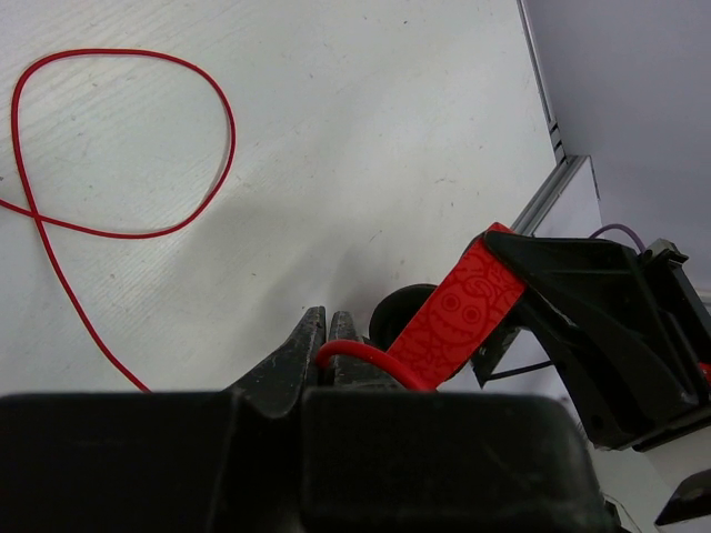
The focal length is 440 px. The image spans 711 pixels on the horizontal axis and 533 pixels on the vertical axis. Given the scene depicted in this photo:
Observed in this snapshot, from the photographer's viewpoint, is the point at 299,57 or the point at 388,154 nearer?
the point at 299,57

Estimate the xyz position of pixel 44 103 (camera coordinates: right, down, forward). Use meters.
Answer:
(-0.176, -0.097, 0.252)

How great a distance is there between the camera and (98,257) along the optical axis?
0.927 feet

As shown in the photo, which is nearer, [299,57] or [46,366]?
[46,366]

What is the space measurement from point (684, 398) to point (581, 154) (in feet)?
2.01

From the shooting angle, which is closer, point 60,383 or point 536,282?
point 536,282

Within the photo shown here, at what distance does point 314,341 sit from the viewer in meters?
0.11

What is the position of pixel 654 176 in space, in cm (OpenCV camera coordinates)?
(46.5, -14.3, 65.2)

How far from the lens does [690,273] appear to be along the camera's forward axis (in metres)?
0.74

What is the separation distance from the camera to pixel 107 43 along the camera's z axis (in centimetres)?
26.6

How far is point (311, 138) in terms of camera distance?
371mm

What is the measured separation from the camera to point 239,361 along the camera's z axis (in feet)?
1.19

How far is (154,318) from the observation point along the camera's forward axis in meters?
0.31

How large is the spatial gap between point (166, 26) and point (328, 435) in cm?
32.8

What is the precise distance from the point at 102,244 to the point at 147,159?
64mm

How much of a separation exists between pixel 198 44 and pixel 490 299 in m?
0.26

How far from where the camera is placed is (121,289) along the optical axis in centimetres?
29.5
